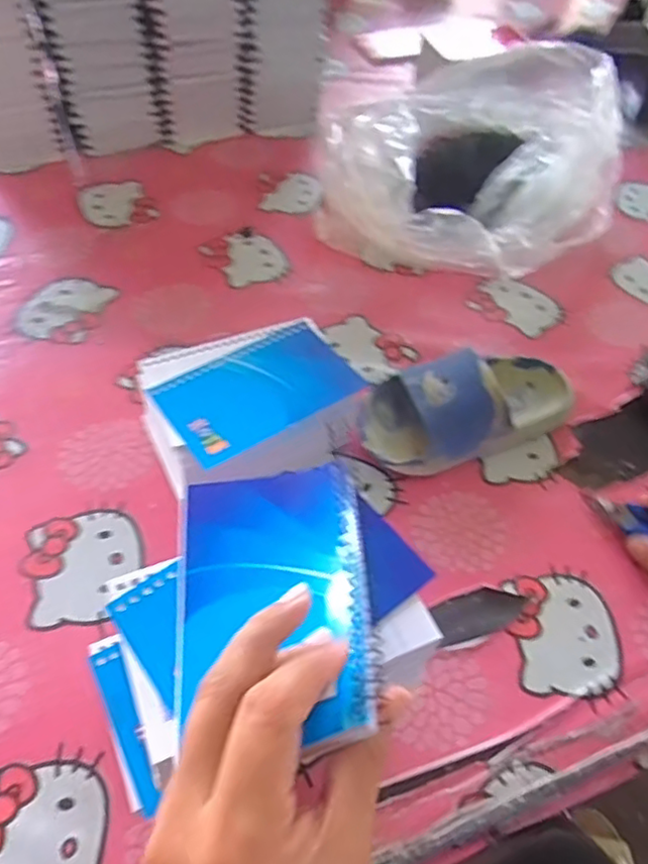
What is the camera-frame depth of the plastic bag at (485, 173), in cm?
64.1
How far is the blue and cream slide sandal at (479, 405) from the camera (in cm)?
47.9
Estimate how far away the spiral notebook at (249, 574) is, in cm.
27.0
